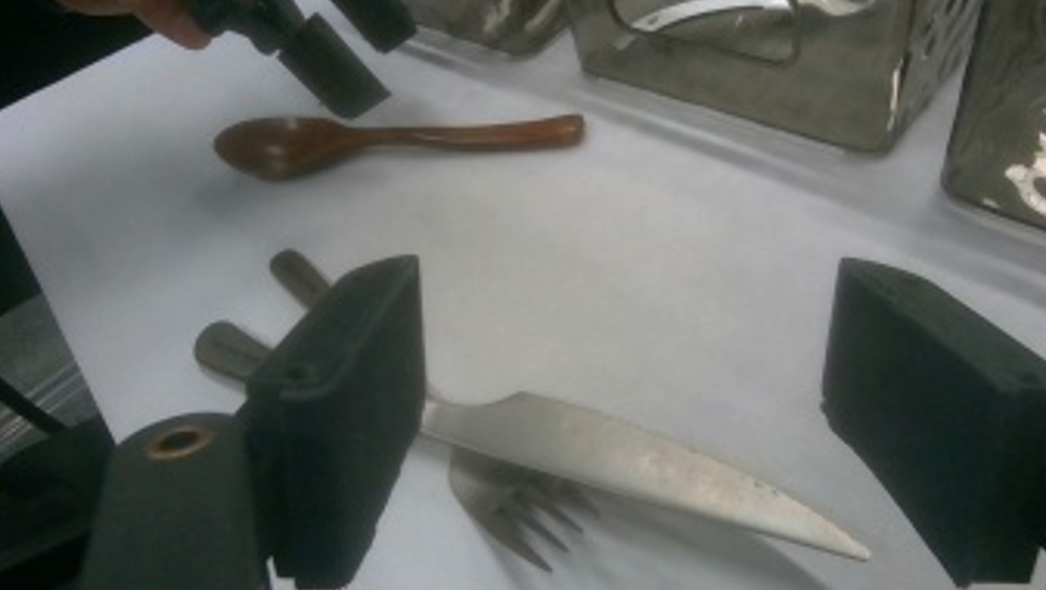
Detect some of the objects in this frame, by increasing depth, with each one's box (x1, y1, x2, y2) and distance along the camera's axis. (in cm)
- silver knife: [196, 252, 869, 559], 17.6 cm
- silver fork: [196, 248, 599, 571], 18.3 cm

